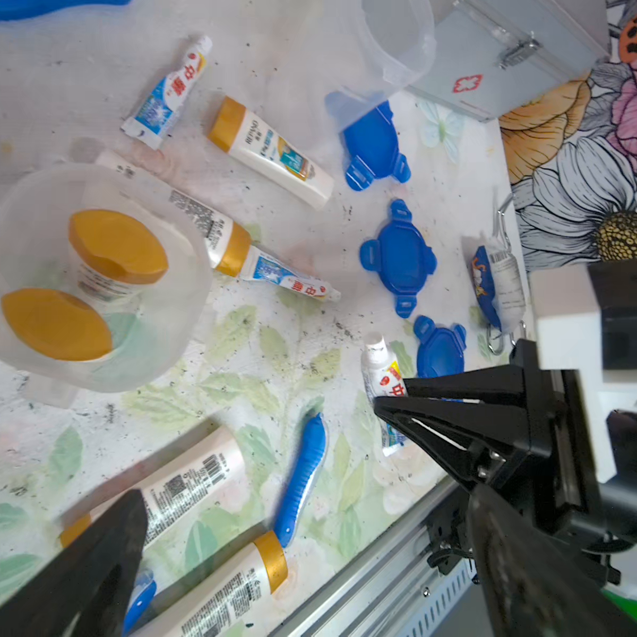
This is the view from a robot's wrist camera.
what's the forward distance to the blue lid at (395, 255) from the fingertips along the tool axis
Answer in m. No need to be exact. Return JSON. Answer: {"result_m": 0.33}
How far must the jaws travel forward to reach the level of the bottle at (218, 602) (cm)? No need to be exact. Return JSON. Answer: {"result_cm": 8}
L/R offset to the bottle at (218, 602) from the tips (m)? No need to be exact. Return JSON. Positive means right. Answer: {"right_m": -0.07}
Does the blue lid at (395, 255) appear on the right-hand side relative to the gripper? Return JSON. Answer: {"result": true}
